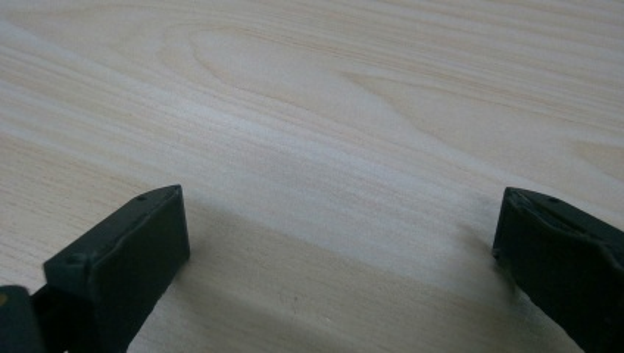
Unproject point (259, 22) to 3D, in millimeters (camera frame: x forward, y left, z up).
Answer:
(146, 24, 70)

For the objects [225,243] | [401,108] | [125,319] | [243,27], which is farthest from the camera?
[243,27]

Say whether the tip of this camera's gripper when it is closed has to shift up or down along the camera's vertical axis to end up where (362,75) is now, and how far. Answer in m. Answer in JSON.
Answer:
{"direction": "up", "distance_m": 0.048}

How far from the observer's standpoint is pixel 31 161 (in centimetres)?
11.4

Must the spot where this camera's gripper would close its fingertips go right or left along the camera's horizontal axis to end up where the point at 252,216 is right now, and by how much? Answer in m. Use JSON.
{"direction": "left", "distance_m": 0.028}

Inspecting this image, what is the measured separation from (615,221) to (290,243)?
106 mm

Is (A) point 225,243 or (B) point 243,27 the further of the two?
(B) point 243,27

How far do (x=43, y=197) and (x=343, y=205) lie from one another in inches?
4.00

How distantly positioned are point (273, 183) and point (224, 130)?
0.03 metres

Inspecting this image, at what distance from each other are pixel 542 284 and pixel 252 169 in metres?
0.09

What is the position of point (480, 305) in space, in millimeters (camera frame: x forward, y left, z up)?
(93, -49, -38)

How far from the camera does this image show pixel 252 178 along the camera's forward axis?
0.364ft

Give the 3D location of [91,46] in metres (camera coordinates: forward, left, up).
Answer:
(0.140, 0.097, 0.057)

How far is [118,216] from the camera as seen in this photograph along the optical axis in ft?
0.22

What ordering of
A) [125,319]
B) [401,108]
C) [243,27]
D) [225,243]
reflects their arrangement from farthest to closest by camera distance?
[243,27] → [401,108] → [225,243] → [125,319]

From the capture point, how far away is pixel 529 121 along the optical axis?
4.77 inches

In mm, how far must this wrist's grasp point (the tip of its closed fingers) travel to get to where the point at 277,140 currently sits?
30

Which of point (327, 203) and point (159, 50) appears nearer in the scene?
point (327, 203)

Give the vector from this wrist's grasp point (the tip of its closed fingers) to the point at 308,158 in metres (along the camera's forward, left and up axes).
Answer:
(0.002, 0.010, 0.013)

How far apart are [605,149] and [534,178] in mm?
31

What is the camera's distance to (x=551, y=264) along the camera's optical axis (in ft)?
0.22

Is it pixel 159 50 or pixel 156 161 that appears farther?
pixel 159 50

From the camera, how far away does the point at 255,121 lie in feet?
0.40

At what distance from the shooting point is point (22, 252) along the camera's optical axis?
99 mm

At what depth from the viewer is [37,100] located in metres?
0.13

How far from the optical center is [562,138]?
118mm

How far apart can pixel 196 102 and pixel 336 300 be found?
0.09m
